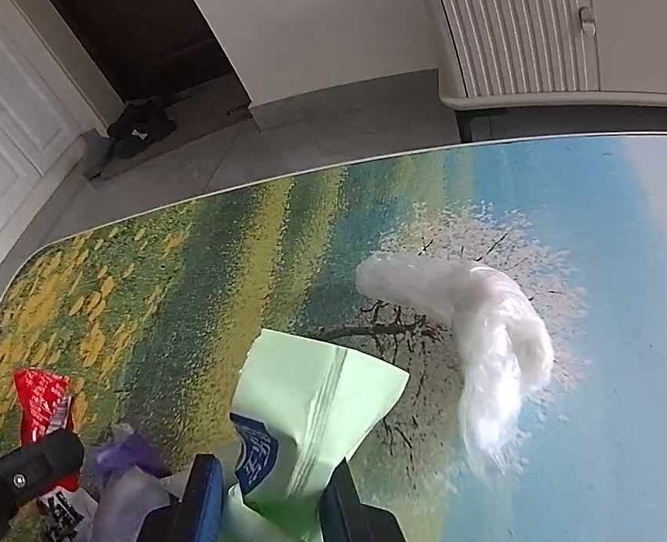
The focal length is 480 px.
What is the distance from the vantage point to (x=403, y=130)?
1180mm

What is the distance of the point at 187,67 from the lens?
1.974 m

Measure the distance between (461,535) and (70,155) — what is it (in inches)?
92.97

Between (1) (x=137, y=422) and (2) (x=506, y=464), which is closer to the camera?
(2) (x=506, y=464)

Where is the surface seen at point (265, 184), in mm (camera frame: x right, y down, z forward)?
(-44, -58, 311)

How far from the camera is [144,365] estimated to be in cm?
23.7

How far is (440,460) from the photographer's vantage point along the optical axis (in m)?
0.154

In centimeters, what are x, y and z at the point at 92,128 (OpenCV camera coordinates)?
(-113.9, -74.0, 205.6)

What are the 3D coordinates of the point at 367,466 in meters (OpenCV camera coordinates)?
(0.014, 0.069, 0.162)

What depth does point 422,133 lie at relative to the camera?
3.753 ft

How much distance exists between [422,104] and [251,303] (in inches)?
45.22

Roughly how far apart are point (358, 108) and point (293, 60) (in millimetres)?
227

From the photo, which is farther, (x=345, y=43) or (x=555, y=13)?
(x=345, y=43)

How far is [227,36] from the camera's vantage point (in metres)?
1.237

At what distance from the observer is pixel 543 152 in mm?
243

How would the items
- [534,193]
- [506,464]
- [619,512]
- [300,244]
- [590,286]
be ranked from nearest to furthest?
[619,512], [506,464], [590,286], [534,193], [300,244]

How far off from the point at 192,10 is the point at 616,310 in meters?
2.046

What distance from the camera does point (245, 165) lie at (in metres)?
1.338

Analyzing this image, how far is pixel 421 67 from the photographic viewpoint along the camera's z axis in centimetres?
119.6

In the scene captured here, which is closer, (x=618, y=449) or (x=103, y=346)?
(x=618, y=449)

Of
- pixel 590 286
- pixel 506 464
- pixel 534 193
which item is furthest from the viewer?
pixel 534 193

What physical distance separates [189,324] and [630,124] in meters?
1.104

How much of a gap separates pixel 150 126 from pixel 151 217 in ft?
5.181
